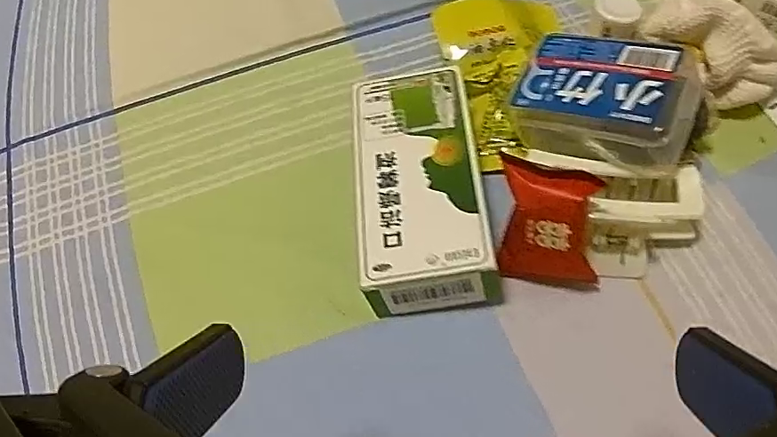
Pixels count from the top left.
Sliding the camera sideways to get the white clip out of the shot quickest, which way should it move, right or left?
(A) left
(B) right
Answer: A
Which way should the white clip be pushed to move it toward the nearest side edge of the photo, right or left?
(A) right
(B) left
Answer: A
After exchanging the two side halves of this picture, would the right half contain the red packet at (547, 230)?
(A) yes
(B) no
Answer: B
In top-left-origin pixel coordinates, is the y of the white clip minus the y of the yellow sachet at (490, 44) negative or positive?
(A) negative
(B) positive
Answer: B
